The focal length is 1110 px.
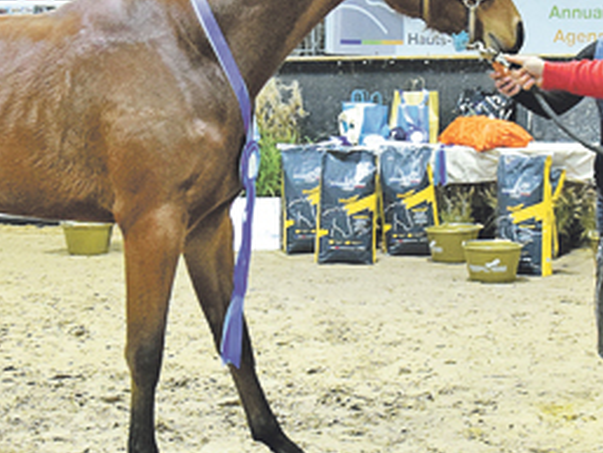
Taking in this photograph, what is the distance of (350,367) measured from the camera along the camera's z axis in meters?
4.96

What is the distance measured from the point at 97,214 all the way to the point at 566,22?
241 inches

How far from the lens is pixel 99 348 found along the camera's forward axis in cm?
551

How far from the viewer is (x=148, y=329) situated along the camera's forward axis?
3.30 meters

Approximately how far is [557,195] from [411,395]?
3676 mm

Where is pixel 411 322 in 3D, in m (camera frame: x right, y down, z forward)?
(0.59, 0.51, 5.88)

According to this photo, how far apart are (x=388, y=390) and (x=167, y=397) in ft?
2.87

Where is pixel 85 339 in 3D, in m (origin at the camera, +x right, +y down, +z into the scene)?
(-1.06, 0.56, 5.72)

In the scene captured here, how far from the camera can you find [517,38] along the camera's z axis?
3.13 metres

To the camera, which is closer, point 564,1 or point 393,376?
point 393,376

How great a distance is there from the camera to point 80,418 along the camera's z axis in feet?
14.1

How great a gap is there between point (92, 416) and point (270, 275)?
10.7 feet

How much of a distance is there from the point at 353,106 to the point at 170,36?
5476 millimetres

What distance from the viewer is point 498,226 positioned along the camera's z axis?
7635mm

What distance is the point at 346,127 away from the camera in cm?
857

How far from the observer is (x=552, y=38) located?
872 centimetres

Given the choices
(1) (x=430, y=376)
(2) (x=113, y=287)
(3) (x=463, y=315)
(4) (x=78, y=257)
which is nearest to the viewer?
(1) (x=430, y=376)

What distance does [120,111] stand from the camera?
127 inches

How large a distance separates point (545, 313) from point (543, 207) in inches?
63.5

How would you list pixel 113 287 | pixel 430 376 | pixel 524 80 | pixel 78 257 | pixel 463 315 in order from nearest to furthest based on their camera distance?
pixel 524 80 < pixel 430 376 < pixel 463 315 < pixel 113 287 < pixel 78 257

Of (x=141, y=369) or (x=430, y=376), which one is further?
(x=430, y=376)

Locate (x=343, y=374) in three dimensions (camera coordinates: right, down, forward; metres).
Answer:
(0.19, 0.64, 4.84)

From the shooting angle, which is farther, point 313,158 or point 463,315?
point 313,158
